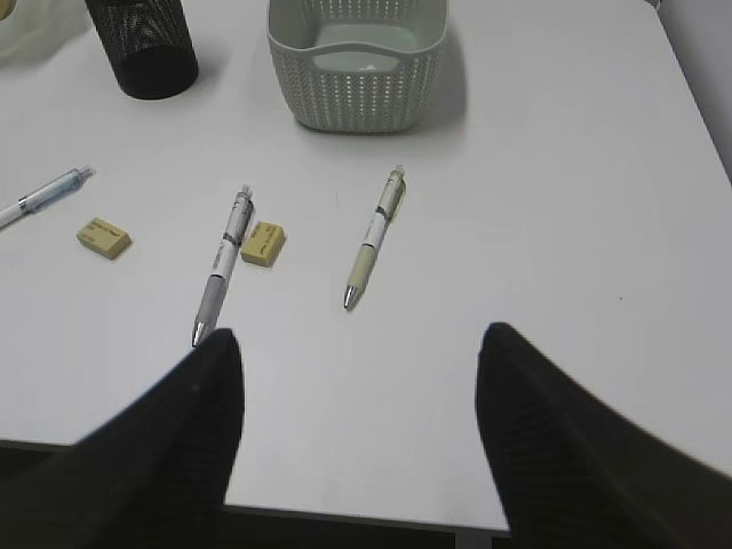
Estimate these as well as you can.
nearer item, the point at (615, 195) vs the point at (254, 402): point at (254, 402)
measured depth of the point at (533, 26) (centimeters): 60.4
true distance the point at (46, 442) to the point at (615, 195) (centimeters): 44.0
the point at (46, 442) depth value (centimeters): 33.6
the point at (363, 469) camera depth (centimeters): 32.5
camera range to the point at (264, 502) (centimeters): 31.5
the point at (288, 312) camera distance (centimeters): 38.9
